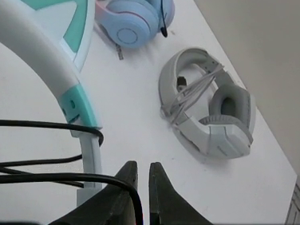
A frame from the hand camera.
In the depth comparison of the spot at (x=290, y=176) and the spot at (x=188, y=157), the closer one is the spot at (x=188, y=157).
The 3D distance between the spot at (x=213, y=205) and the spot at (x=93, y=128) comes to 19.1 inches.
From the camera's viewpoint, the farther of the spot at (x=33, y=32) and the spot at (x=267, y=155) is the spot at (x=267, y=155).
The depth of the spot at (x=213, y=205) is 22.8 inches.
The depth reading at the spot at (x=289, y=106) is 29.9 inches.
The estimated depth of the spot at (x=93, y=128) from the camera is 5.9 inches.
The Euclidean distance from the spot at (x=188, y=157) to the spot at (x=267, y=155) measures 11.7 inches.
